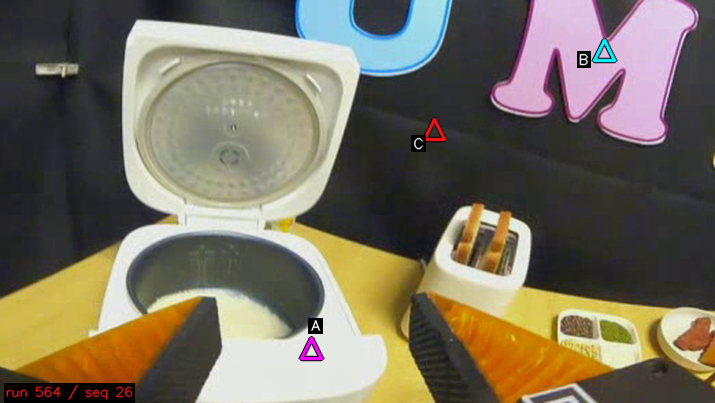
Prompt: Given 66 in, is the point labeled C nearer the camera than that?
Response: Yes.

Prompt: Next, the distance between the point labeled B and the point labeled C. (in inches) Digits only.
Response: 13.2

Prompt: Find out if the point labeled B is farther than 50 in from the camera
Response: No.

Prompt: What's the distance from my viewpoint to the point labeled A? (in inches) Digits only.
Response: 12.3

